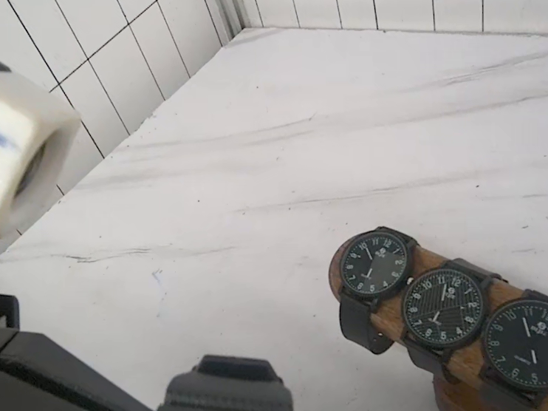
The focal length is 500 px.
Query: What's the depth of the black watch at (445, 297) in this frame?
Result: 10.0in
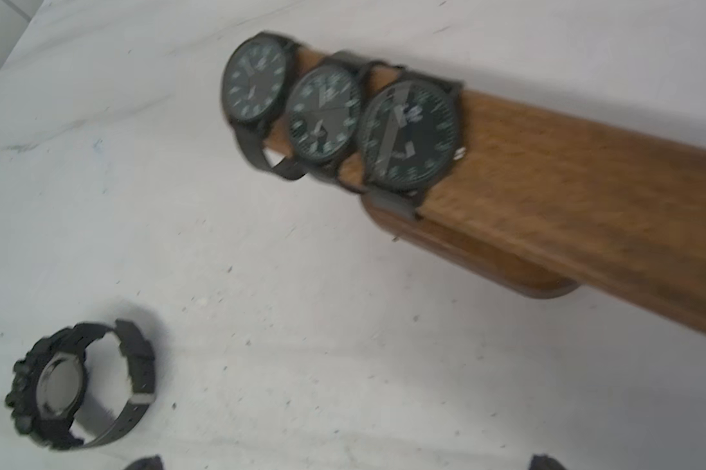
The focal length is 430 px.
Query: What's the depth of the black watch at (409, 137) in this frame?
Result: 5.5in
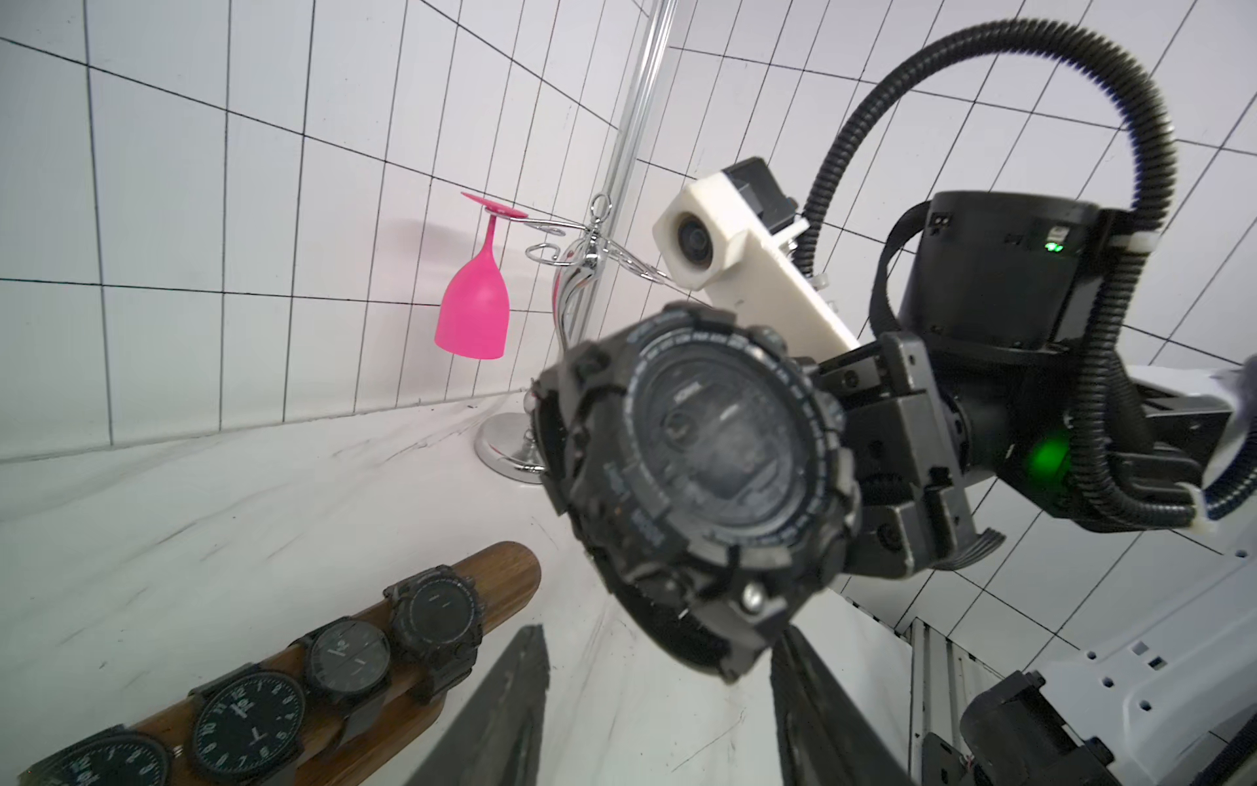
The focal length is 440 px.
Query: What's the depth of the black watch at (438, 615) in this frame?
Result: 10.3in
